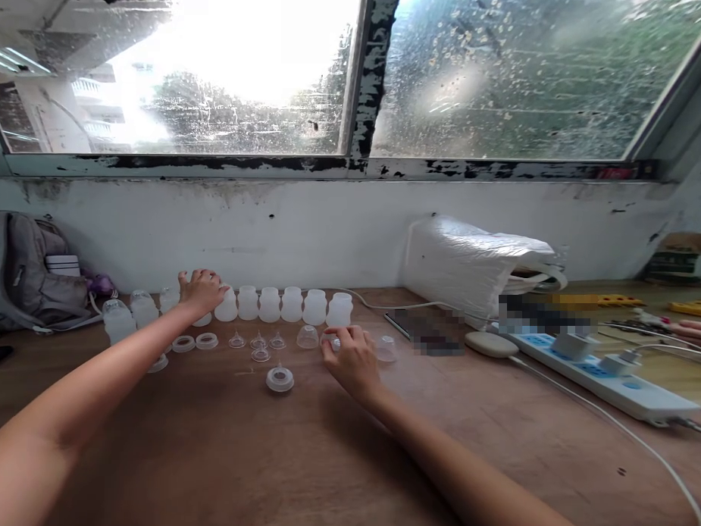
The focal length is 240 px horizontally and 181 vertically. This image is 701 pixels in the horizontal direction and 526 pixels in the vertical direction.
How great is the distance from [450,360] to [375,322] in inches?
6.11

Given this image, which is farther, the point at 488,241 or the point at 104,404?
the point at 488,241

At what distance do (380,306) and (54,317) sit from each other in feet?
2.696

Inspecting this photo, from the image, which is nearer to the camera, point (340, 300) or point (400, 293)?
point (340, 300)

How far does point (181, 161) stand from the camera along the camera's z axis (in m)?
0.497

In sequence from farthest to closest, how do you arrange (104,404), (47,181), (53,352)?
1. (47,181)
2. (53,352)
3. (104,404)

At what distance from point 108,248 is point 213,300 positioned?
44.3cm

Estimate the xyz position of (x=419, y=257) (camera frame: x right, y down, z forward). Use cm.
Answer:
(17.1, -1.7, 76.1)

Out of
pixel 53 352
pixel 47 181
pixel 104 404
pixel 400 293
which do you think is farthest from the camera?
pixel 400 293

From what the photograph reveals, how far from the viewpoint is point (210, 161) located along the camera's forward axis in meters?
0.526

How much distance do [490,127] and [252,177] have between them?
692 millimetres

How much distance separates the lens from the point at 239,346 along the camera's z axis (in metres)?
0.435

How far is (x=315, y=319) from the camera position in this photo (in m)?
0.554

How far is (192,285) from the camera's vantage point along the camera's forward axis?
36.4 cm

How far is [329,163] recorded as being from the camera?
0.660 meters

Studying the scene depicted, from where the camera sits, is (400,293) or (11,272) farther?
(400,293)

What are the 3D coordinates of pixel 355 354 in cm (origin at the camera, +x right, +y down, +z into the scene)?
(0.5, 16.9, 35.7)

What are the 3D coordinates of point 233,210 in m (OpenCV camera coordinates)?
(-0.296, -0.185, 0.570)

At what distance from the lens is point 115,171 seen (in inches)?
17.65

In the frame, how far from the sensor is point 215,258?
0.608 metres

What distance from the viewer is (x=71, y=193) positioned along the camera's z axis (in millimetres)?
395

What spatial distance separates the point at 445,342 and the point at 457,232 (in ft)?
1.122

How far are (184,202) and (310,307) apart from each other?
46.5 centimetres
